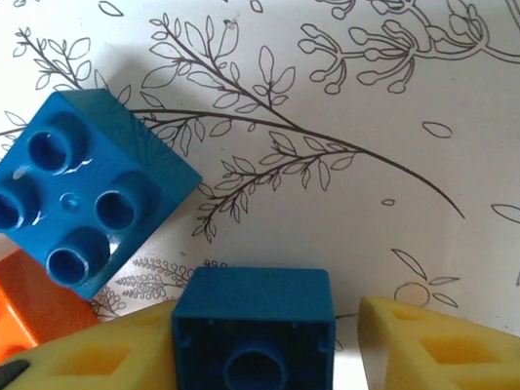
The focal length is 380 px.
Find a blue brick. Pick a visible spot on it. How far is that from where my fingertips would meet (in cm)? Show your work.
Where the fingertips would meet: at (277, 315), depth ≈ 9.3 cm
Blue brick: at (88, 182), depth ≈ 7.3 cm
Ahead = object depth - fingertip depth = 7.3 - 9.3 = -2.0 cm
Right of the fingertips ≈ -3.6 cm
Down from the fingertips ≈ -3.3 cm
Total distance = sqrt(ahead^2 + right^2 + down^2) = sqrt((-2.0)^2 + (-3.6)^2 + (-3.3)^2) = 5.3 cm
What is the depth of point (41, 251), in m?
0.08
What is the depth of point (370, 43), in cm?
8.1
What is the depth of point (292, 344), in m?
0.07
